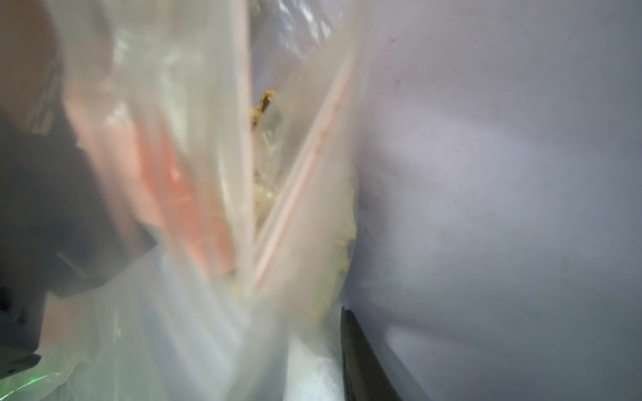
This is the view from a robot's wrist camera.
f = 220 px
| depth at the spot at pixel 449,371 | 79 mm |
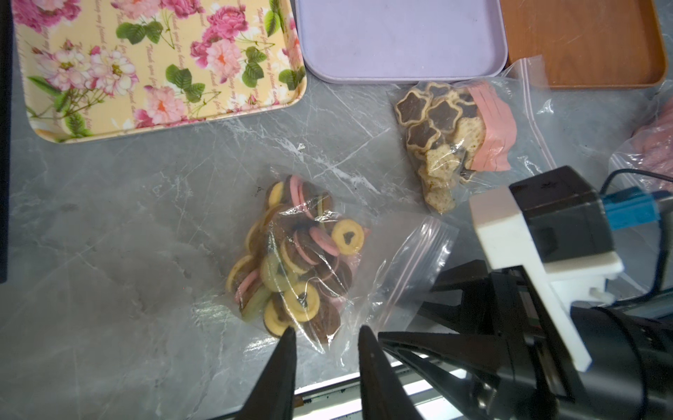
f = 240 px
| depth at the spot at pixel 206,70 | 208 mm |
